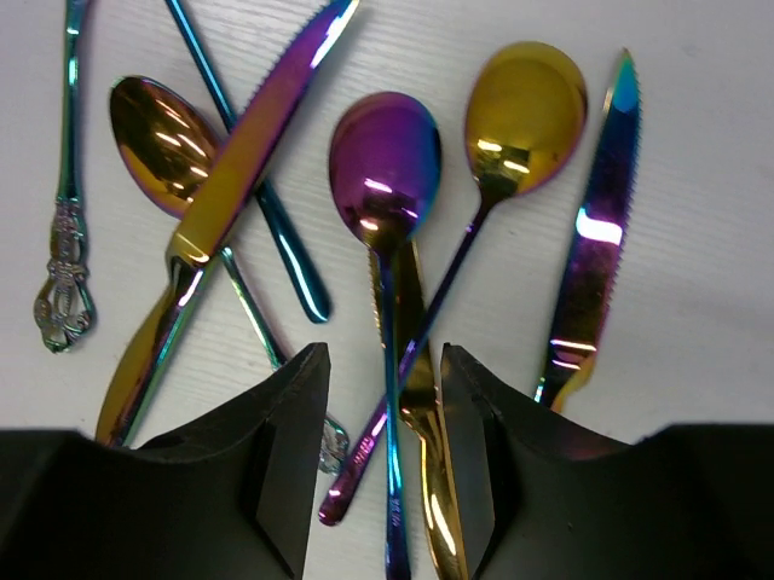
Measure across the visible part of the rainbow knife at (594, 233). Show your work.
True span: about 1.9 cm
Edge pixels: (573, 228), (625, 240)
Span in the image = sqrt((625 - 573)^2 + (240 - 228)^2) = 53 px
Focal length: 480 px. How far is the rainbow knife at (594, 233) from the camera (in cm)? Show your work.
Distance from the camera = focal length * true span / span in the image = 480 * 1.9 / 53 = 17.2 cm
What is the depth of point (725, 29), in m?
0.153
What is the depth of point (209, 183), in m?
0.169
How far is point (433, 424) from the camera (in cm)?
18.9
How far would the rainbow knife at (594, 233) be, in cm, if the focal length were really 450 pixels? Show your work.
Distance from the camera = focal length * true span / span in the image = 450 * 1.9 / 53 = 16.1 cm
